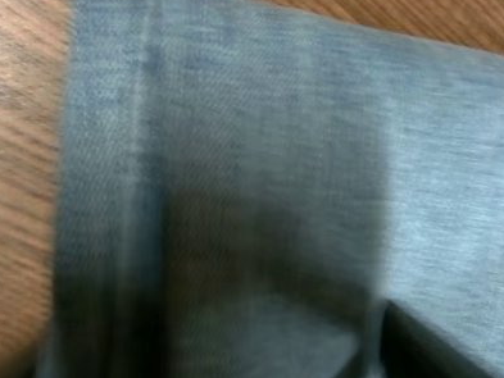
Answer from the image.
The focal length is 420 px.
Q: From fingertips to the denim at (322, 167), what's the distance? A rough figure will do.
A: ~4cm
